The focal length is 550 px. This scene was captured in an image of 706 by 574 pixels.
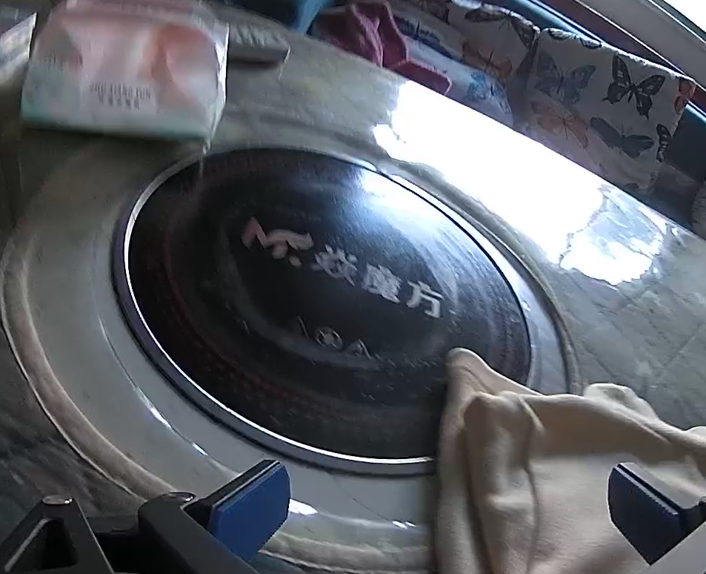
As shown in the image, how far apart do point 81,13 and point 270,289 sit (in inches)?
7.85

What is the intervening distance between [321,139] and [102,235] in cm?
19.1

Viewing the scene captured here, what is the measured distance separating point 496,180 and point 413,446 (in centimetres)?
29.5

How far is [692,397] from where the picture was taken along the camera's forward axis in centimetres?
33.3

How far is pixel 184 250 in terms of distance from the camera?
10.28 inches

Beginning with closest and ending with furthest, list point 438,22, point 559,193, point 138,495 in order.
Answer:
point 138,495
point 559,193
point 438,22

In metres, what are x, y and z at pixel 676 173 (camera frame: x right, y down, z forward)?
(1.252, -0.480, 1.869)

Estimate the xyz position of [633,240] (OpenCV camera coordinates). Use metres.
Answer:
(0.275, -0.050, 0.493)

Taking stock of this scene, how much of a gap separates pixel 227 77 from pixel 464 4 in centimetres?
147.9

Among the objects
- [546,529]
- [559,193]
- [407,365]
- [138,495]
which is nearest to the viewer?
[138,495]

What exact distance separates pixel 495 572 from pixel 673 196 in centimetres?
215.7

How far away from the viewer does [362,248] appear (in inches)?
12.37

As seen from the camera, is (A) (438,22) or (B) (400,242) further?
(A) (438,22)

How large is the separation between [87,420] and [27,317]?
0.054 metres

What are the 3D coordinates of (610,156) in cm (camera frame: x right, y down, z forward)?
(88.9, -47.8, 175.2)

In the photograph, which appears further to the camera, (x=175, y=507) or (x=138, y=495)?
(x=138, y=495)

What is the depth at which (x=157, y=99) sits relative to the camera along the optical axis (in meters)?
0.284

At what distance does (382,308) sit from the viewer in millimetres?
283

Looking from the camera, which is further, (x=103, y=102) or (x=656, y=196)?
(x=656, y=196)

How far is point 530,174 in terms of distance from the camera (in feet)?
1.631

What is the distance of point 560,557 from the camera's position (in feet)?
0.586

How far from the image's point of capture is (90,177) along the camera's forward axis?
0.270 m

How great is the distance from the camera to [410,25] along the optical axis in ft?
5.115
